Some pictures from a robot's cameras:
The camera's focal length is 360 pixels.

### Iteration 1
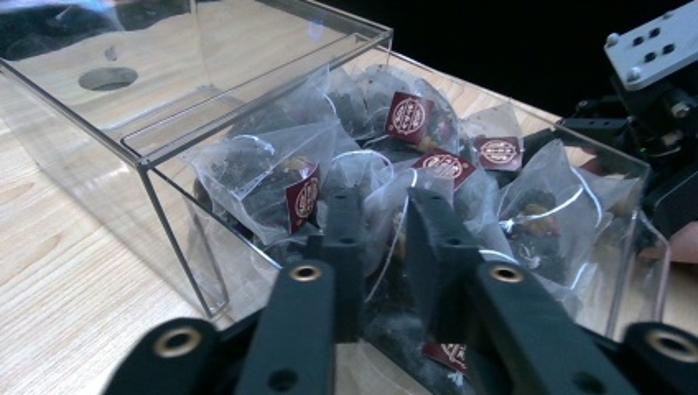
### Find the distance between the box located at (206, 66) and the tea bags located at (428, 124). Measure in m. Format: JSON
{"result_m": 0.247}

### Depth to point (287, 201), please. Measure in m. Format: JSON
{"result_m": 0.120}

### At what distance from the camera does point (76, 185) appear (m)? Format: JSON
{"result_m": 0.202}

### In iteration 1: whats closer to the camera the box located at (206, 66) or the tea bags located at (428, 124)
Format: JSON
{"result": "tea bags"}


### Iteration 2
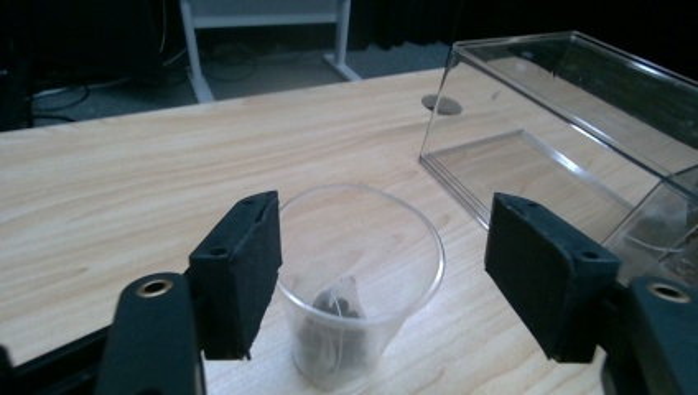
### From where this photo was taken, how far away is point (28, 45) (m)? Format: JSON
{"result_m": 1.382}

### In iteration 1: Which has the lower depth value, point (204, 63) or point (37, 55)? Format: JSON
{"result": "point (37, 55)"}

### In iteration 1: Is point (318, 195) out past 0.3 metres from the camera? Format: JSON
{"result": false}

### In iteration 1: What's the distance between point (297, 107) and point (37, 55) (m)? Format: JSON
{"result_m": 0.200}

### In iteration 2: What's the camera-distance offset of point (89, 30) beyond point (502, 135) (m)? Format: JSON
{"result_m": 1.042}

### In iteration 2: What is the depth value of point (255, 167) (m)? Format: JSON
{"result_m": 0.309}

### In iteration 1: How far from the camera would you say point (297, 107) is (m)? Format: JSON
{"result_m": 0.150}

